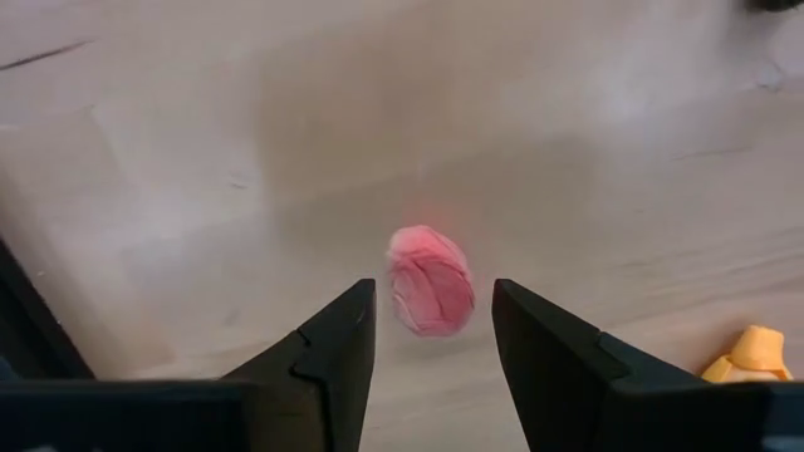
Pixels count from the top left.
Q: What vertical offset, in the gripper frame, lies between the pink berry located at 430,279 and the gripper's approach axis?
A: Up by 0.5 centimetres
Q: Measure the sideways offset of the pink berry located at 430,279 from the jaws.
A: Left by 0.3 centimetres
